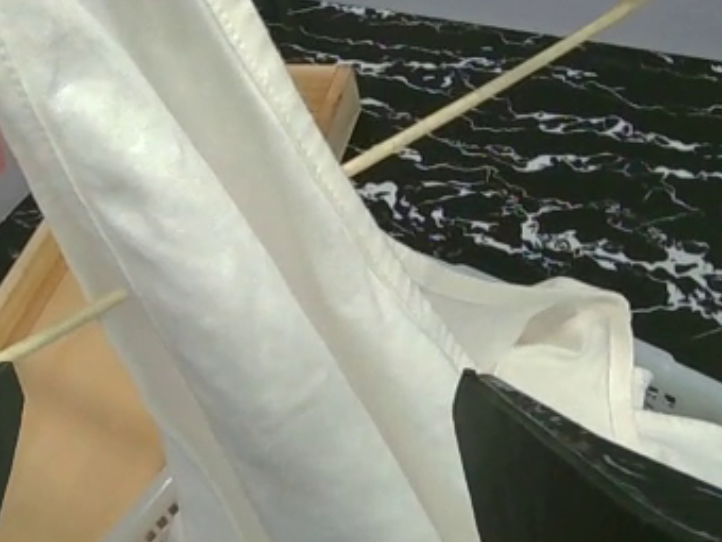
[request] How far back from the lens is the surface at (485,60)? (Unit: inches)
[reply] 34.0 inches
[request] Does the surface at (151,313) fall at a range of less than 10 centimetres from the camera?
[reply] no
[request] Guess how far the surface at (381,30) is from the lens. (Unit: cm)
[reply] 92.7 centimetres
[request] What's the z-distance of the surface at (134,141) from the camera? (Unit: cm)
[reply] 15.3 centimetres
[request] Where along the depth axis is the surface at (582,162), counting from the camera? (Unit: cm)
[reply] 74.8 centimetres
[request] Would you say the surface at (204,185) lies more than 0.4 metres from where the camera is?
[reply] no
